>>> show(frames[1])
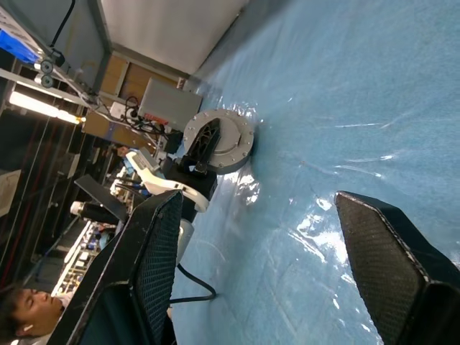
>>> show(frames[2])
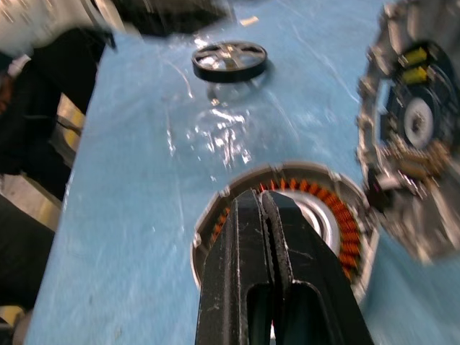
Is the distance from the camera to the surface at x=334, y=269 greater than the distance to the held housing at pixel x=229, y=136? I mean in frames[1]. No.
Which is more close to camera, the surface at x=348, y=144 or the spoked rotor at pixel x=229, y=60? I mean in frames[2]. The surface at x=348, y=144.
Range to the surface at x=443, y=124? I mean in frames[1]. Roughly 0.153 metres.
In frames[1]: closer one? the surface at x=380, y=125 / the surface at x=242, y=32 The surface at x=380, y=125.
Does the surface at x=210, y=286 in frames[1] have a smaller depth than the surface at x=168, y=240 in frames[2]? No.
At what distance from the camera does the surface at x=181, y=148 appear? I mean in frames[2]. Roughly 0.276 metres.
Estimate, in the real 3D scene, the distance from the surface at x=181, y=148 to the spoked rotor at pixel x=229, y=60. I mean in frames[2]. Roughly 0.117 metres.
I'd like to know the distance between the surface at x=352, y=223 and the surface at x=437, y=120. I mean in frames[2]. Roughly 0.061 metres.
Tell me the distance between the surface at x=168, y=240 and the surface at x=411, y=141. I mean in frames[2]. Roughly 0.164 metres.
